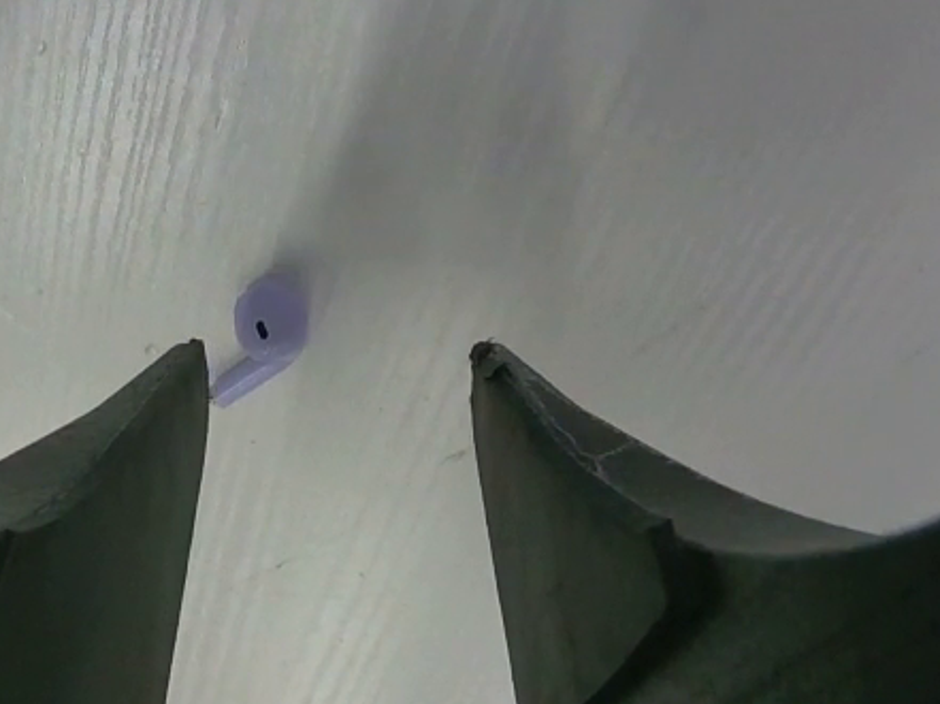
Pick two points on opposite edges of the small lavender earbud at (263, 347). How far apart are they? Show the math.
Real size ≈ 2.6 cm
Edges: (251, 390), (284, 276)
Size in the image = √((284 - 251)² + (390 - 276)²) = 119 px
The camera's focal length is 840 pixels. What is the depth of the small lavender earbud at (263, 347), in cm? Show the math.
Distance = focal length · real size / size in the image = 840 · 2.6 / 119 = 18.4 cm
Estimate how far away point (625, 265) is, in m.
0.167
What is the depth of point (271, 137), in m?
0.162
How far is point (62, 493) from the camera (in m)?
0.081
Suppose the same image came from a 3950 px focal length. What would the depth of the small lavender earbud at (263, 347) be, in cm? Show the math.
Distance = focal length · real size / size in the image = 3950 · 2.6 / 119 = 86.3 cm
